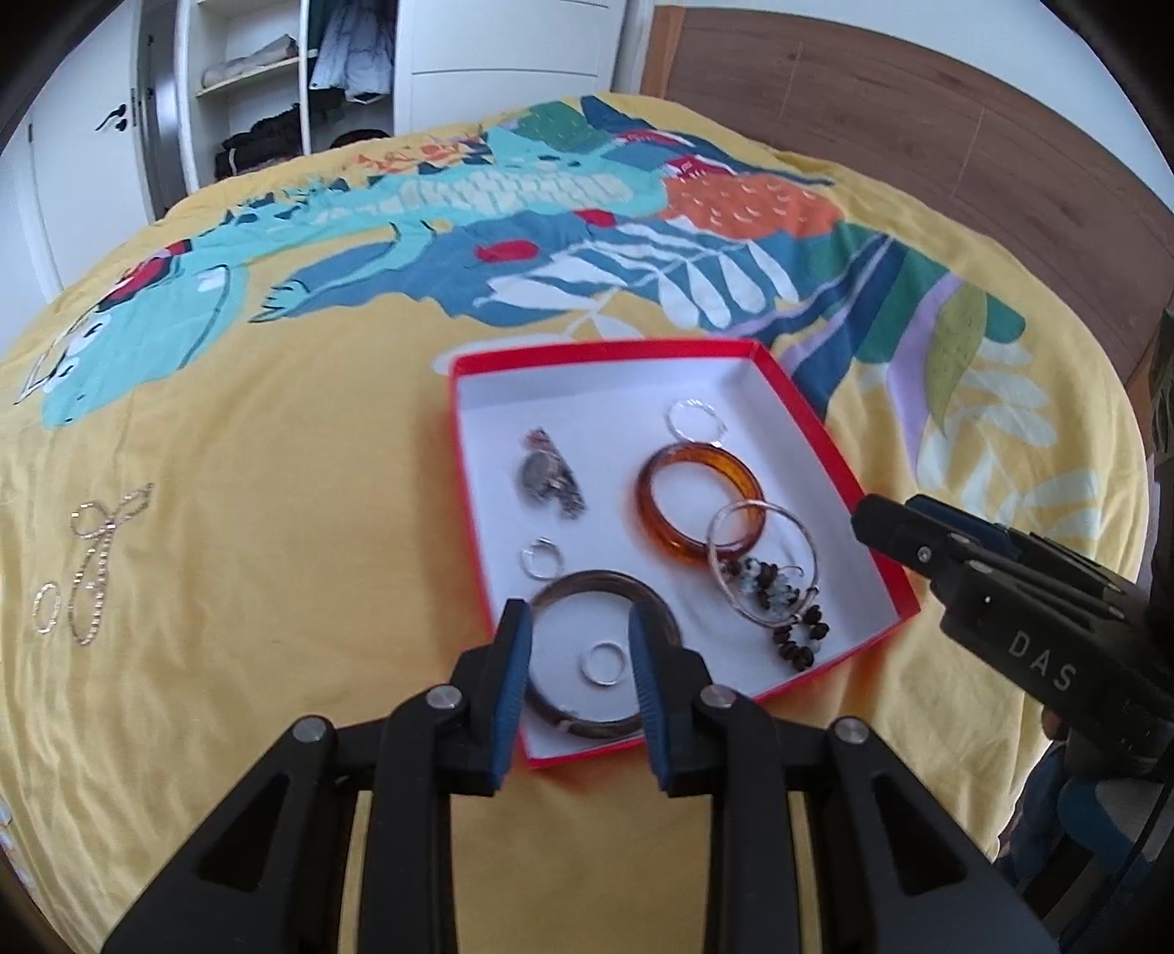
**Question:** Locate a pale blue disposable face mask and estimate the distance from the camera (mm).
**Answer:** No pale blue disposable face mask in view

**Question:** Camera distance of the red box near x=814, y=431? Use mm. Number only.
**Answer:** 247

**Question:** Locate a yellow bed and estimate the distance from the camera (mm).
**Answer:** x=257, y=441, 227 millimeters

